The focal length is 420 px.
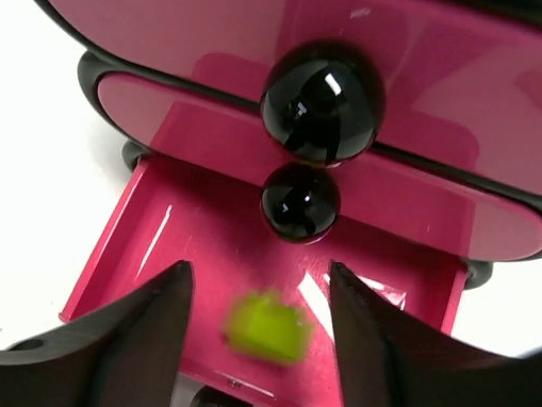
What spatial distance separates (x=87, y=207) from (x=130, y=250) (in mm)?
50

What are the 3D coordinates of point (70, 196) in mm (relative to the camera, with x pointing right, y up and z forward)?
(-120, 4, 252)

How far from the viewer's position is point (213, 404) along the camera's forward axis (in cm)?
18.0

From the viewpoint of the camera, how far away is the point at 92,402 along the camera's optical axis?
0.07 m

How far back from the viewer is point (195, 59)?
0.12 m

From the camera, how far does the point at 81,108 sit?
27.8 cm

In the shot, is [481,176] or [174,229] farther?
[174,229]

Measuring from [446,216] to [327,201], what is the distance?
44mm

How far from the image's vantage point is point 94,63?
14.7 centimetres

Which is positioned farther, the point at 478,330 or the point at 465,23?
the point at 478,330

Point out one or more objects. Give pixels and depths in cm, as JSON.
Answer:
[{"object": "blurred lime brick", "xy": [268, 329], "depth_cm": 19.2}]

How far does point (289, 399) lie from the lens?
205 mm

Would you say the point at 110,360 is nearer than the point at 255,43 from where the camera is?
Yes

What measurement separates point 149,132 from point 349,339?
0.387ft

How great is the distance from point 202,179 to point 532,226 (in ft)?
0.54

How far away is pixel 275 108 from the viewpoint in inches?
3.80

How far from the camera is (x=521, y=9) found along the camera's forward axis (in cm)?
7.9

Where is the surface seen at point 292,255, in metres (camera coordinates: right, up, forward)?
(0.012, -0.029, 0.232)
